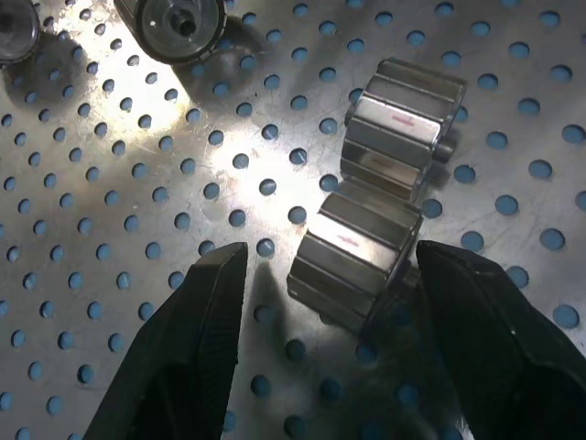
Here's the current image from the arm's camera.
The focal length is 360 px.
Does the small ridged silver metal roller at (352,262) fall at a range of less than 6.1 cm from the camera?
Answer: No
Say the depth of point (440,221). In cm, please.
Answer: ~10.6 cm
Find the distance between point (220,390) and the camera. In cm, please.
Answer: ~7.8 cm
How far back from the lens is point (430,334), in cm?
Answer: ~9.9 cm
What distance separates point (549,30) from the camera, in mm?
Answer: ~111 mm
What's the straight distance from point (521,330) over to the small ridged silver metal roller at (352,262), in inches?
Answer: ~1.4 in
